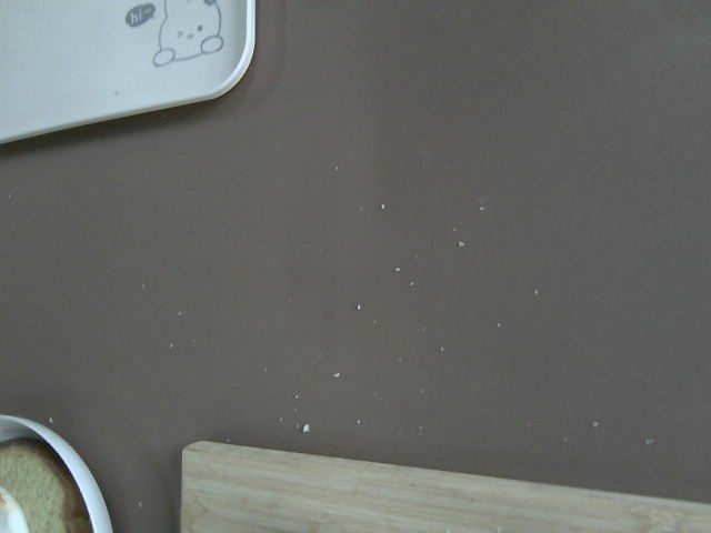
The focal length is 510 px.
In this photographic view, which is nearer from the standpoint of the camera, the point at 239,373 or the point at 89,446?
the point at 239,373

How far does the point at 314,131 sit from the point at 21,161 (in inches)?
10.55

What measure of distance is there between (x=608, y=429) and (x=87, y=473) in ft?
1.04

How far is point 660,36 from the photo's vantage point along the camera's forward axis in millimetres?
240

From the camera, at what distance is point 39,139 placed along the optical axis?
1.340 feet

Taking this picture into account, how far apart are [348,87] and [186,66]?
0.13m

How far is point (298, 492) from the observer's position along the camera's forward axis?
0.28 meters

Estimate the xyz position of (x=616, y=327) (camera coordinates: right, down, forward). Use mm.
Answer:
(120, 29, 238)

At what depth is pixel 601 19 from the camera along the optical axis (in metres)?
0.25

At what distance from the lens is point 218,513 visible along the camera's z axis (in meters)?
0.29

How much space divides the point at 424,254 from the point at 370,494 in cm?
12.7

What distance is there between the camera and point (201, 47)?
1.142 feet

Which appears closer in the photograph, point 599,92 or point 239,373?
point 599,92

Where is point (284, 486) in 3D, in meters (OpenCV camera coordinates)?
(-0.039, 0.121, 0.279)

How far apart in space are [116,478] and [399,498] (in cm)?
20.9

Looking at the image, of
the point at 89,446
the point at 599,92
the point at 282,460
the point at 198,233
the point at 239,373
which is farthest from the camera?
the point at 89,446

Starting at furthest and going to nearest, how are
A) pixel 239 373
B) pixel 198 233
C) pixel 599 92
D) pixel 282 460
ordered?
pixel 198 233, pixel 239 373, pixel 282 460, pixel 599 92

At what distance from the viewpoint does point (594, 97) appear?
24.9cm

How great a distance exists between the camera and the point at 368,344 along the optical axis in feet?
0.94

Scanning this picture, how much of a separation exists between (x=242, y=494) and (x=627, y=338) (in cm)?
21.8

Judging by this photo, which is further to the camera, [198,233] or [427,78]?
[198,233]

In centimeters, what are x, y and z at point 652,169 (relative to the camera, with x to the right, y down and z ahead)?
(13.7, -4.4, 23.7)

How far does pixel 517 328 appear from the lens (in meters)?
0.26
